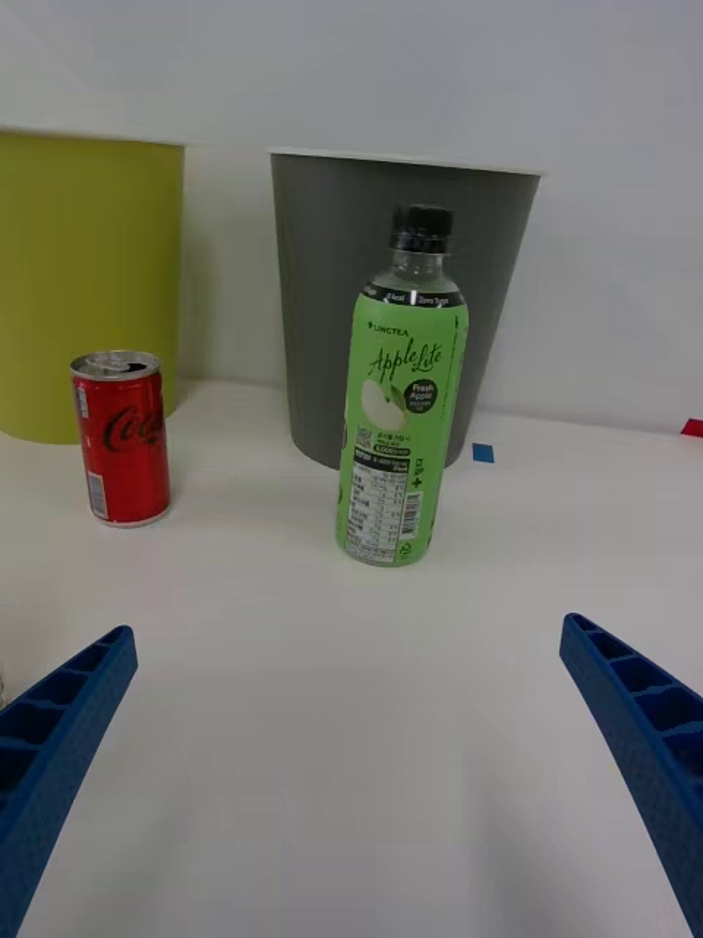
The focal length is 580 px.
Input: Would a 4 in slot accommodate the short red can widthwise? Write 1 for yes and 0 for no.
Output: 1
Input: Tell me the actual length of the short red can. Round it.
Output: It measures roughly 4 in.
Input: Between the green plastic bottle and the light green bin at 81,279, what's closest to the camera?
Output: The green plastic bottle.
